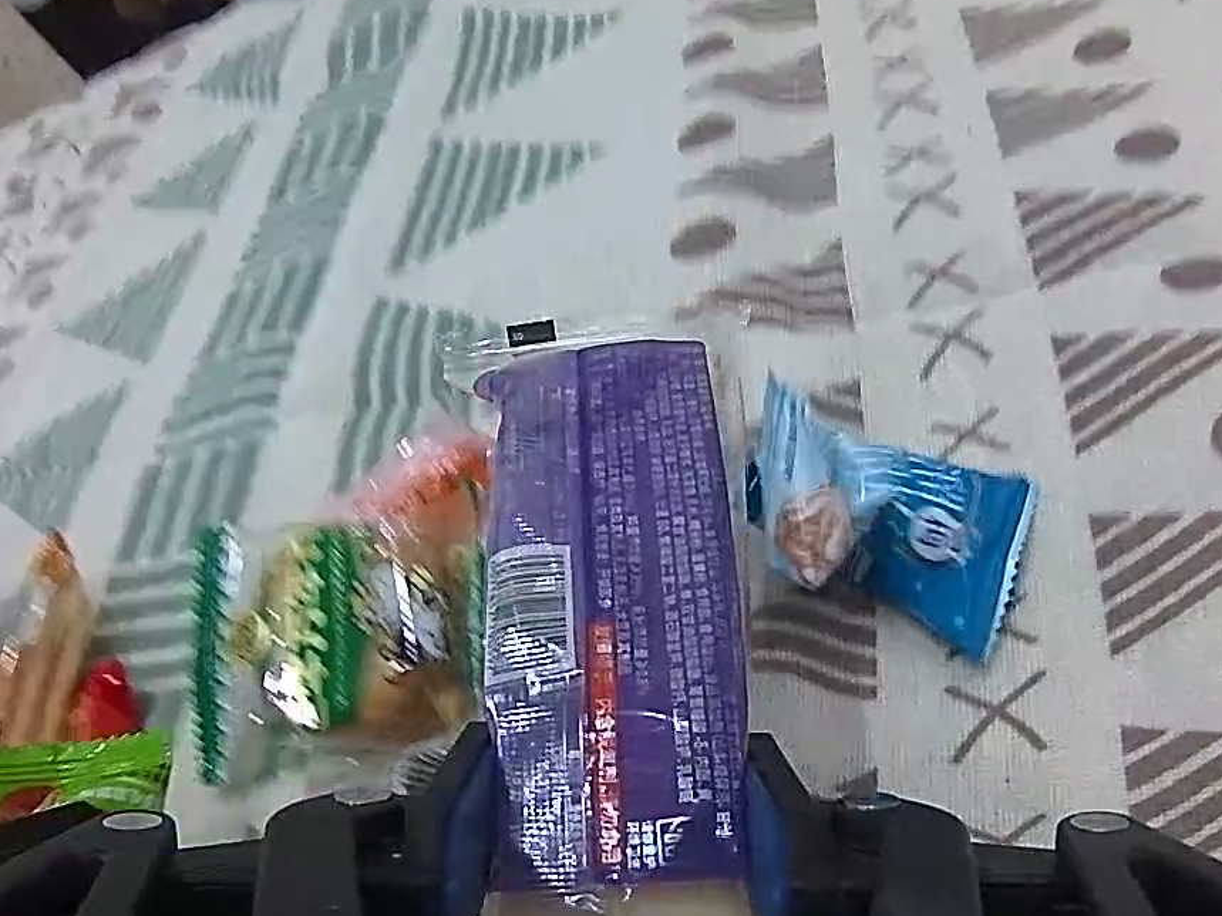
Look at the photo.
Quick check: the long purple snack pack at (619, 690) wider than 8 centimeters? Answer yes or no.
no
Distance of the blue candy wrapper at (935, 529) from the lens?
about 18.5 centimeters
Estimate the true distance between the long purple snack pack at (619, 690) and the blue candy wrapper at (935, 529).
about 7.9 centimeters
